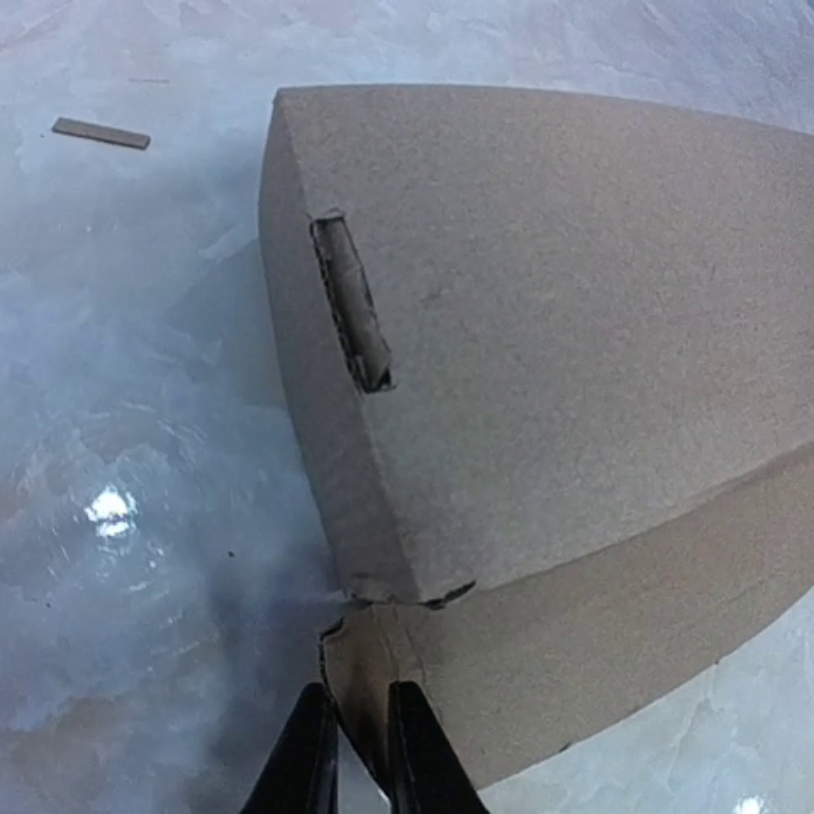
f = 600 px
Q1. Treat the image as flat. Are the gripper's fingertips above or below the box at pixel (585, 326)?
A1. below

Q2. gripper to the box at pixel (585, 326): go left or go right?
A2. right

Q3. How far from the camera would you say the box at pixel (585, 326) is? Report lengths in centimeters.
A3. around 9.7 cm

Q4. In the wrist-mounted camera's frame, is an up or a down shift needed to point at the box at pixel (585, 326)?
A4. up

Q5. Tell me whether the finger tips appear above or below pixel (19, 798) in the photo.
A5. above

